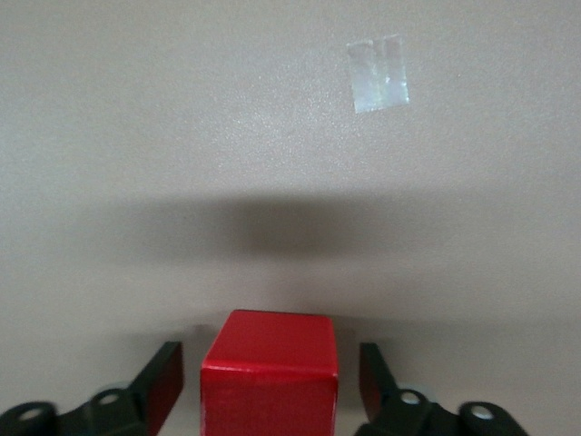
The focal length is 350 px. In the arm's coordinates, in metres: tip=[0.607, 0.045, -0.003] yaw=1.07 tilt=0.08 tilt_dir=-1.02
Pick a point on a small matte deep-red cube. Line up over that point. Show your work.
Small matte deep-red cube: pixel (270, 371)
Going straight down, the gripper lands at: (271, 354)
Offset right in the picture ≈ 0.004 m
Offset up in the picture ≈ 0.017 m, after correcting for the viewing angle (in raw pixels, the point is below the landing spot)
Picture right, in the arm's axes = (cos(yaw), sin(yaw)) = (cos(1.07), sin(1.07)) = (0.480, 0.877)
Picture up, in the arm's axes = (-sin(yaw), cos(yaw)) = (-0.877, 0.480)
Move = offset right * picture right + offset up * picture up = 0.004 * (0.480, 0.877) + 0.017 * (-0.877, 0.480) = (-0.013, 0.012) m
Goal = tip + move = (0.607, 0.045) + (-0.013, 0.012) = (0.594, 0.057) m
Length of the move = sqrt((-0.013)^2 + 0.012^2) = 0.018 m
Lined up before moving (within 0.02 m)? 0.018 < 0.02, so yes
